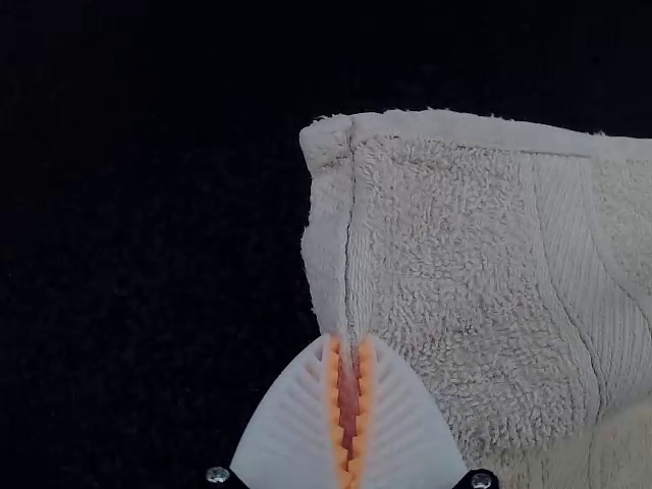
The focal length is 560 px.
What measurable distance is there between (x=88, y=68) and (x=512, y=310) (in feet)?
0.653

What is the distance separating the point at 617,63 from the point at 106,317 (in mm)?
240

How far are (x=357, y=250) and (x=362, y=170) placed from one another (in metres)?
0.026

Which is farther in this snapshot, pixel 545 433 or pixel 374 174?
pixel 374 174

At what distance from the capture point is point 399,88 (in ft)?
0.680

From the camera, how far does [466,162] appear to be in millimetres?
166

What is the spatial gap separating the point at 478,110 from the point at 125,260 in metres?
0.140

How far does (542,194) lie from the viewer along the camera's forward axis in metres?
0.164

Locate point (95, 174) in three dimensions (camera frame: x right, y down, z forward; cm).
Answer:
(-9.8, -3.0, 18.8)

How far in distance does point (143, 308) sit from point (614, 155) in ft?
0.571

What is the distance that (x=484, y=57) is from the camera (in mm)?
217

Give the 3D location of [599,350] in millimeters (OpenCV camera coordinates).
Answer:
(69, 27, 144)

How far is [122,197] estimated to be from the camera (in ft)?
0.607

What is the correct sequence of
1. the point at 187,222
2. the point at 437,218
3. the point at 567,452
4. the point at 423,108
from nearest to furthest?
the point at 567,452
the point at 437,218
the point at 187,222
the point at 423,108

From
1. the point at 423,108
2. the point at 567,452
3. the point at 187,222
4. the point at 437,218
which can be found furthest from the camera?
the point at 423,108

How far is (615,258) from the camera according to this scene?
157 mm

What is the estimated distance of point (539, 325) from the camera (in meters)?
0.146

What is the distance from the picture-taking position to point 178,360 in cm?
16.4

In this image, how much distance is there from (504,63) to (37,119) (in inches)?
7.98

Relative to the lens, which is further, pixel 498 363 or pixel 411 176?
pixel 411 176

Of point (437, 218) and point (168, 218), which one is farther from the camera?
point (168, 218)

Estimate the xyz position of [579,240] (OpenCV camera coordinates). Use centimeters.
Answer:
(6.8, -0.4, 15.8)

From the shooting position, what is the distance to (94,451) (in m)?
0.150
